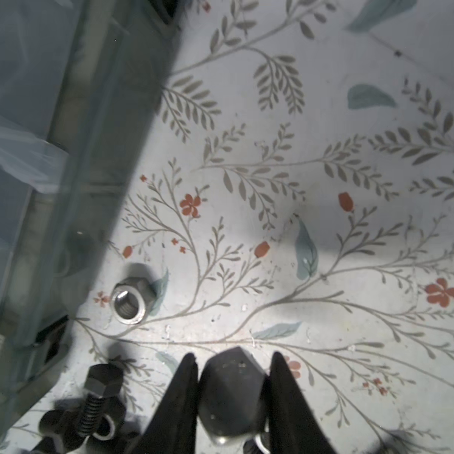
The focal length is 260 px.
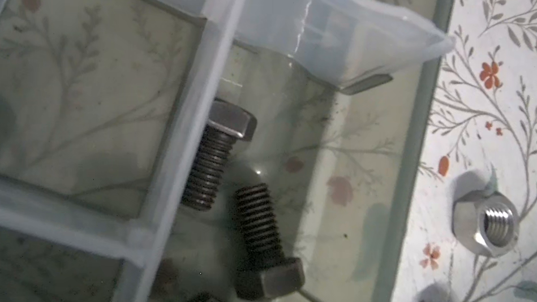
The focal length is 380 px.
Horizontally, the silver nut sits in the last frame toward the right.
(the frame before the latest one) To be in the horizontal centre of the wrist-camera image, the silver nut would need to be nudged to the right.
